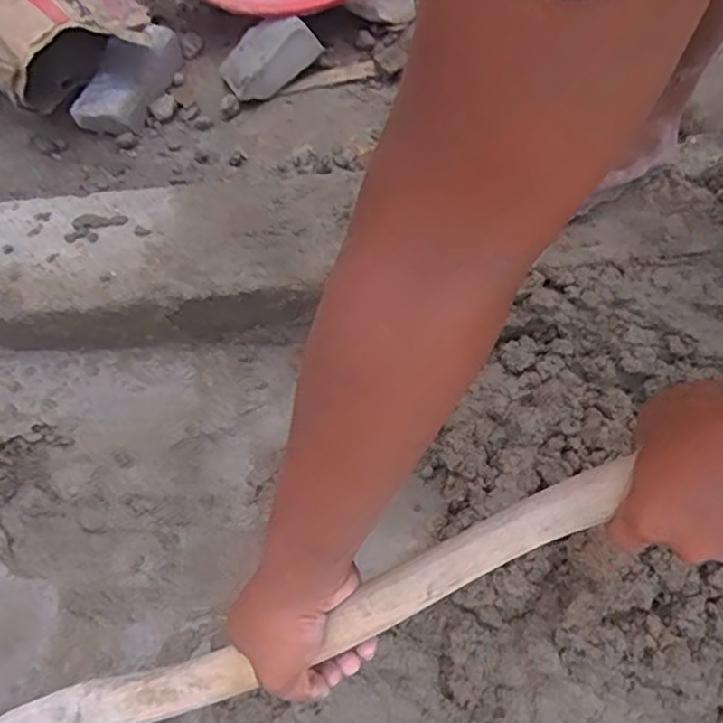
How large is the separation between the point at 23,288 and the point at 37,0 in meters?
0.39

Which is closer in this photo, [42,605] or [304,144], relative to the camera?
[42,605]

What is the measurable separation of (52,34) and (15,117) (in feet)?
0.91

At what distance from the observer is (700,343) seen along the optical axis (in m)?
0.68

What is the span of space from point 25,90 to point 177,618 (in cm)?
73.9

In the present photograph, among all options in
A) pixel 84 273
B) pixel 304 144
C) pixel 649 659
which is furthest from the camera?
pixel 304 144

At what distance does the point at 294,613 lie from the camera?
0.39 meters

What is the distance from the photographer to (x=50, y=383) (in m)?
0.86

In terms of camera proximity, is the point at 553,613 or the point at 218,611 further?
the point at 218,611

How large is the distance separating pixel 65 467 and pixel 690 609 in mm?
710

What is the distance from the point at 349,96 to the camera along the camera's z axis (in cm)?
105.4

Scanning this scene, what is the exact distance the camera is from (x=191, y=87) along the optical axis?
110.2 centimetres

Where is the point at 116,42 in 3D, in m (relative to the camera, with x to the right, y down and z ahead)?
(-0.376, -0.496, 1.058)

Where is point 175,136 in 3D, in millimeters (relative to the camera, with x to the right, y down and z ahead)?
(-282, -349, 1045)

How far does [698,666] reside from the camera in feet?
1.87

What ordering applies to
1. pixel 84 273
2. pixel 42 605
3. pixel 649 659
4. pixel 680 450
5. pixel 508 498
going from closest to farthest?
pixel 680 450 < pixel 649 659 < pixel 508 498 < pixel 42 605 < pixel 84 273

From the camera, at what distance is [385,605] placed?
40.0 centimetres

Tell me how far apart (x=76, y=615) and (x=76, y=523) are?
114mm

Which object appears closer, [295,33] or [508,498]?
[508,498]

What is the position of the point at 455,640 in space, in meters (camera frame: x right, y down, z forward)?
(0.093, 0.269, 0.611)

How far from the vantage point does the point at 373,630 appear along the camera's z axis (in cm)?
40.8

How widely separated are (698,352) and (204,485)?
0.58 m

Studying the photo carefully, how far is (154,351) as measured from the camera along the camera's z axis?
0.87 m
